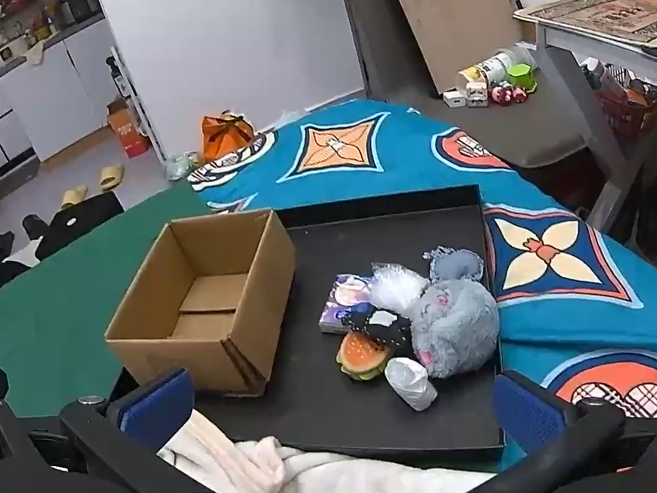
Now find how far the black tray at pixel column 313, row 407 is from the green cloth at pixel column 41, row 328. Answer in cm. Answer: ~52 cm
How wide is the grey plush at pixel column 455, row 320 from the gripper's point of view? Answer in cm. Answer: ~8 cm
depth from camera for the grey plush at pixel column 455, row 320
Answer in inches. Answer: ~16 in
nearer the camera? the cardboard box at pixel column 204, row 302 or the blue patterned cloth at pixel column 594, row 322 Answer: The blue patterned cloth
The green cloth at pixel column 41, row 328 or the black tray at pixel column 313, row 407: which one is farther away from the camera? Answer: The green cloth
